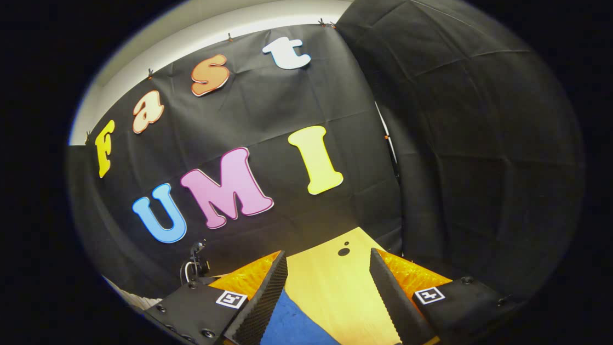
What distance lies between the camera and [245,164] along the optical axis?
0.719 metres

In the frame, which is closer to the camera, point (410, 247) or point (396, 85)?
point (396, 85)

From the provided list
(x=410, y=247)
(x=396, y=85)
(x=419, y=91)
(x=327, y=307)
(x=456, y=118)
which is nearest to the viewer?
(x=327, y=307)

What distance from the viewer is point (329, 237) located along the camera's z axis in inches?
33.52

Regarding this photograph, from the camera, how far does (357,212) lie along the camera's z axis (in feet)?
2.820

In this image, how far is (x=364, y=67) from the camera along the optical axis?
2.551 feet

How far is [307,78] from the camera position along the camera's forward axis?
30.04 inches

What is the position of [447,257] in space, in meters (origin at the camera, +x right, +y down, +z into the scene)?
(0.789, 0.545, 0.641)

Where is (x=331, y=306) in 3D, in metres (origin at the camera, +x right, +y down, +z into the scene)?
(0.067, 0.489, 0.406)

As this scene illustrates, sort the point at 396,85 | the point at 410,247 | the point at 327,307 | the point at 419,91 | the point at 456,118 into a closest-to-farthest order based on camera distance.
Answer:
the point at 327,307 → the point at 456,118 → the point at 419,91 → the point at 396,85 → the point at 410,247

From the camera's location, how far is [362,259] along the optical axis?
0.607 metres

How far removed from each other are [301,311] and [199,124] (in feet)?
3.040

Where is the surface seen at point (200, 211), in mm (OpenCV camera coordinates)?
(-500, 198, 700)

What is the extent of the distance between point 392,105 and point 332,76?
0.353m

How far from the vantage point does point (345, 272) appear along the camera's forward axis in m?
0.563

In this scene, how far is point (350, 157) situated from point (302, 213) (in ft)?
1.252

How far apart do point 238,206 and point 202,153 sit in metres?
0.312

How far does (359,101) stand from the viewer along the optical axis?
0.824 metres

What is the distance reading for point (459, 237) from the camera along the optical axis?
0.566m

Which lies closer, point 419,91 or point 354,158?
point 419,91

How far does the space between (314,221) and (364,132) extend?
56.2 centimetres

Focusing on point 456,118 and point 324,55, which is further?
point 324,55

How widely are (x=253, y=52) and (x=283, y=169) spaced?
2.391ft
